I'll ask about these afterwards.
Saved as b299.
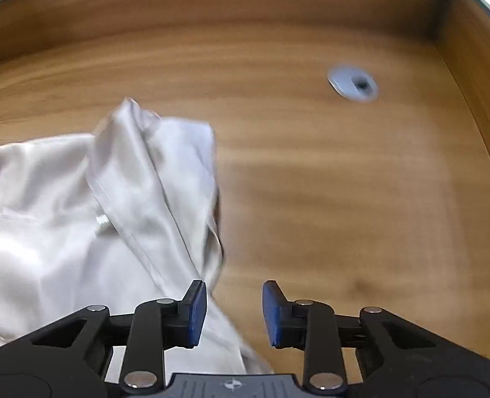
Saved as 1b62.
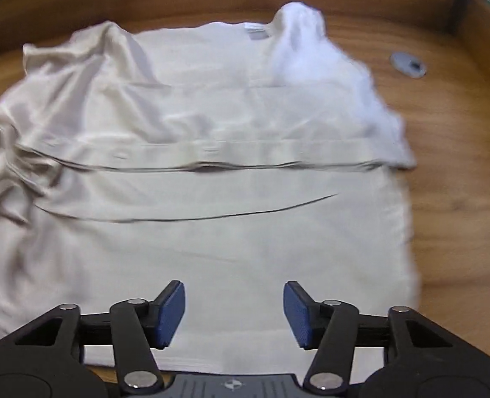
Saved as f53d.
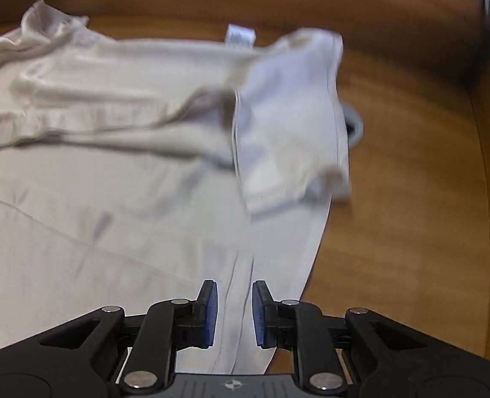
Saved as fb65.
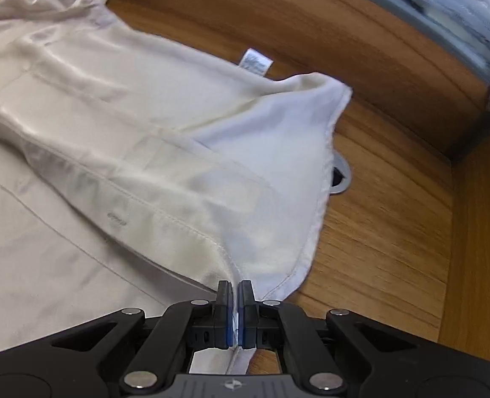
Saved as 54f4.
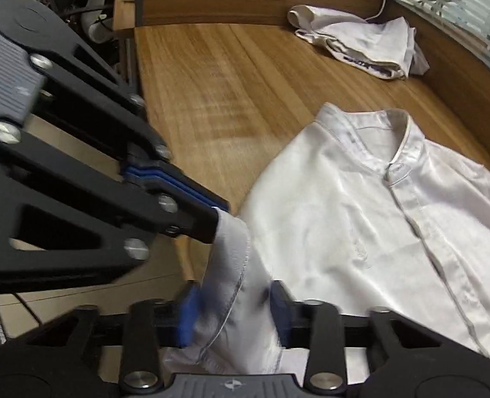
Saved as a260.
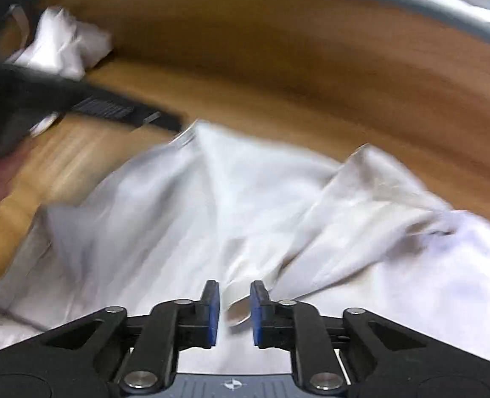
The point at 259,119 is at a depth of 12.3 inches.
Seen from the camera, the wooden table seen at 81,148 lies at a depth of 12.6 inches.
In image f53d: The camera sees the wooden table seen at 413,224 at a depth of 9.8 inches.
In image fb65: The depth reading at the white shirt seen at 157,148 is 10.8 inches.
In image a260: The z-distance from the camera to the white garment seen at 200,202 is 9.8 inches.
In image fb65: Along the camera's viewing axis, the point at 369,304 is 10.1 inches out.
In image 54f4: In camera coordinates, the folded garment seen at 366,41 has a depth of 23.3 inches.
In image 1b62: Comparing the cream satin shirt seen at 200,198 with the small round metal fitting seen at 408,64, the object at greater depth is the small round metal fitting.
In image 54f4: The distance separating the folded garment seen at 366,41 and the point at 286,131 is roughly 14.9 inches.
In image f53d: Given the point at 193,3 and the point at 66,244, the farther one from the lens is the point at 193,3.
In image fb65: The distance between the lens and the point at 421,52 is 11.7 inches.
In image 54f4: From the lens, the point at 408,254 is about 12.3 inches away.
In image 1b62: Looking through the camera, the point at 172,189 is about 11.2 inches away.
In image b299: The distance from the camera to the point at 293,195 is 10.7 inches.
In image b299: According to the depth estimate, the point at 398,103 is 12.7 inches from the camera.
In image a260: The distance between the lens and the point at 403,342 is 2.7 inches.
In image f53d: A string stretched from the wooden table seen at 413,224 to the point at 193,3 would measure 14.8 inches.
